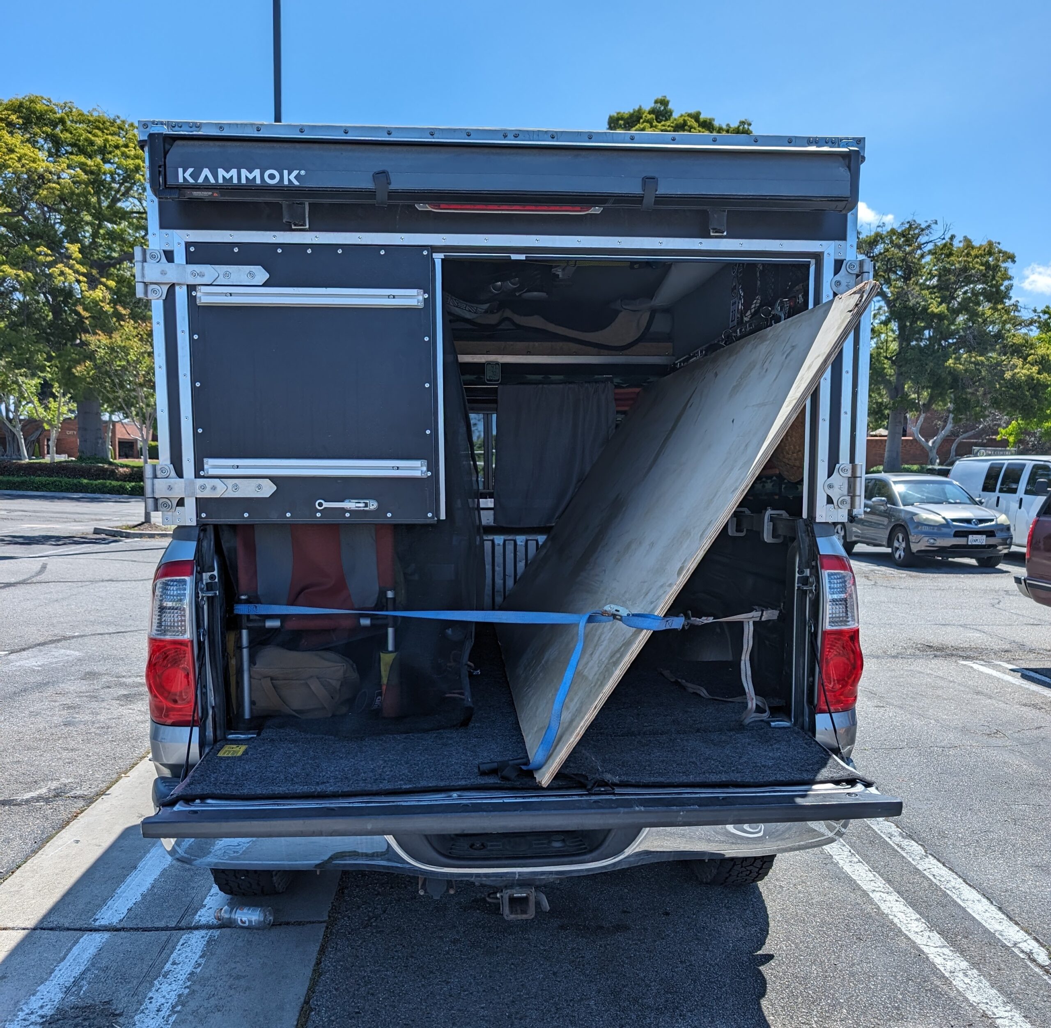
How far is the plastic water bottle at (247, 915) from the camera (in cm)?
309.8
